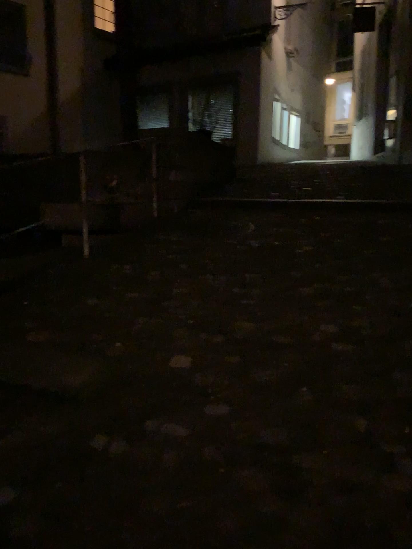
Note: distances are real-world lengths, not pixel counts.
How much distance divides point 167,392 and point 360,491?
83 cm

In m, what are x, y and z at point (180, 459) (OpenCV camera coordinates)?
(-0.09, 0.65, 1.56)

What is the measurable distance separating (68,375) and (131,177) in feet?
10.7

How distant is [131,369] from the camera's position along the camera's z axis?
2.07 m

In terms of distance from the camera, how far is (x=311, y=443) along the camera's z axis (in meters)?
1.62

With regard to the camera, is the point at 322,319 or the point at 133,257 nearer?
the point at 322,319

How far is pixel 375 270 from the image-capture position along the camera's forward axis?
311 cm

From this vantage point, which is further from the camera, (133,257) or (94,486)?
(133,257)

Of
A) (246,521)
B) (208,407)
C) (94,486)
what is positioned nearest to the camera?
(246,521)

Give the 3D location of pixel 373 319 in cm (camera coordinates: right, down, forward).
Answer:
(91, 28, 247)

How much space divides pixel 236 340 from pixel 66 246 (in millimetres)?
2375

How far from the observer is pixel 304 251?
138 inches

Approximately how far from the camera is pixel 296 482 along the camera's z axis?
1.46m

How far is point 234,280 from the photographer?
2.96 metres

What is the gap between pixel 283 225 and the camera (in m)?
4.17

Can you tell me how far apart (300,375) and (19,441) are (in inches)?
45.7

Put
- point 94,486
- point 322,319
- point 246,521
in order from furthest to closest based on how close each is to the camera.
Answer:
point 322,319
point 94,486
point 246,521

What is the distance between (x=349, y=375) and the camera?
1999mm

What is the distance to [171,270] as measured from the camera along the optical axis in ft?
10.3

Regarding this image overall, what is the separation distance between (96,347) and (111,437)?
0.63m

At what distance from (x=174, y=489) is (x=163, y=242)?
2528mm

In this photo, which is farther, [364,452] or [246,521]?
[364,452]

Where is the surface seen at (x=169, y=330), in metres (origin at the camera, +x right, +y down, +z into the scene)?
(-0.19, 0.32, 2.38)
